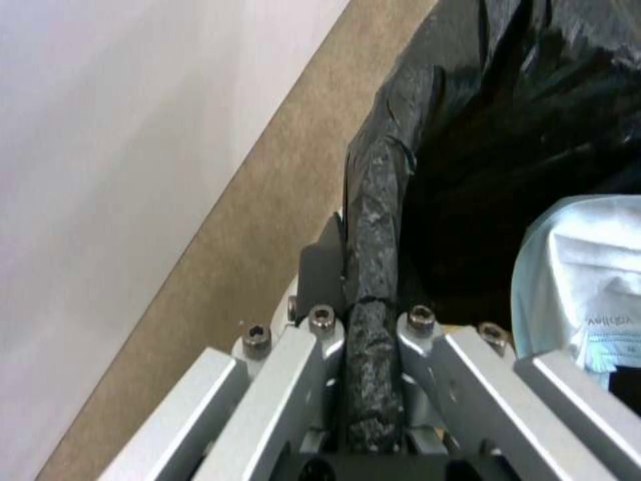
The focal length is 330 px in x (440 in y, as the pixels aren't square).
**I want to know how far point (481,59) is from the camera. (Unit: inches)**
5.5 inches

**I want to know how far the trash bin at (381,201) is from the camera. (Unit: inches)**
4.4 inches

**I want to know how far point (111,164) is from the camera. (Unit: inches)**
10.0 inches

